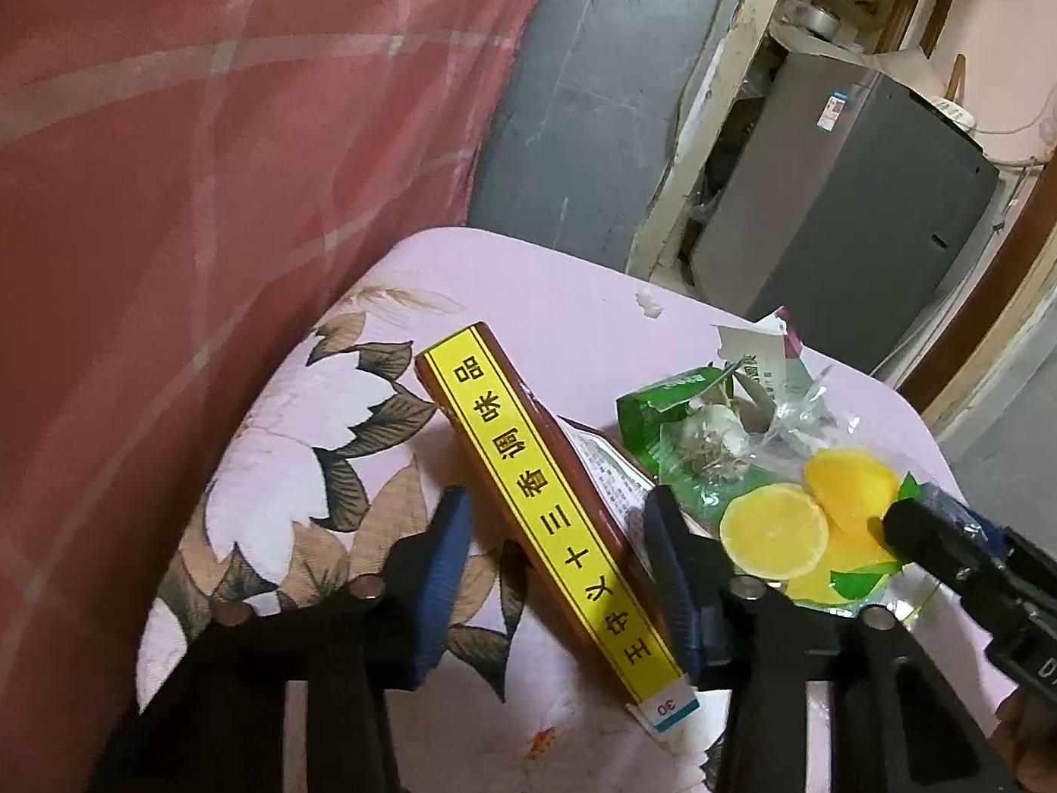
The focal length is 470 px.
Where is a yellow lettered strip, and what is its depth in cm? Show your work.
Position in the image: (485, 404)
Edges: (532, 547), (585, 515)
Span in the image = sqrt((585 - 532)^2 + (547 - 515)^2) = 62 px
Actual span: about 1.6 cm
Distance from the camera = focal length * actual span / span in the image = 470 * 1.6 / 62 = 12.1 cm
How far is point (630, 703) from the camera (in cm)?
11.0
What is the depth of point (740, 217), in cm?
113.9
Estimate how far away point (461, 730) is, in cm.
9.4
